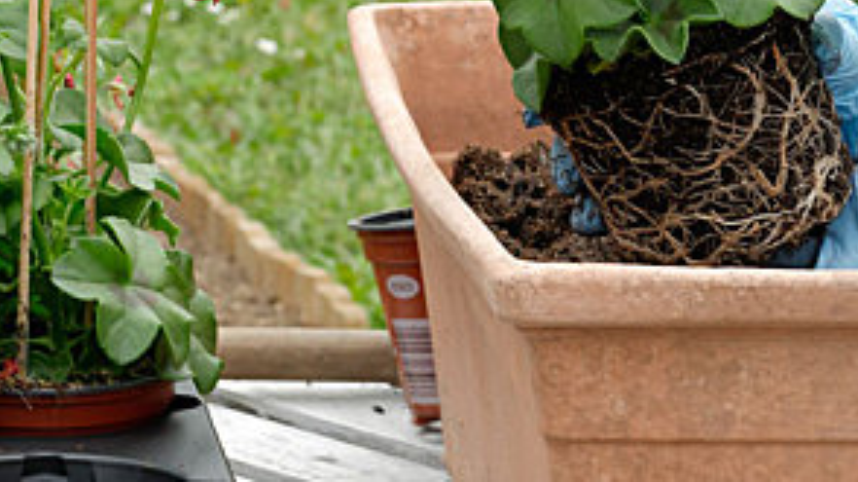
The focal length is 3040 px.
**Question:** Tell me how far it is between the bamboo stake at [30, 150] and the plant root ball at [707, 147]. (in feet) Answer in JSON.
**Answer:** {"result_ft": 1.1}

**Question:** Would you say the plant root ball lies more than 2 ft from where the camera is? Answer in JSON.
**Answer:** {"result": true}

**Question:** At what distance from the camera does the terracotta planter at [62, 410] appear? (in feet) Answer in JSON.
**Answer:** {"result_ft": 4.5}

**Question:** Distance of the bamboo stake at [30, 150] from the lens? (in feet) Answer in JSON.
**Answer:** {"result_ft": 4.5}

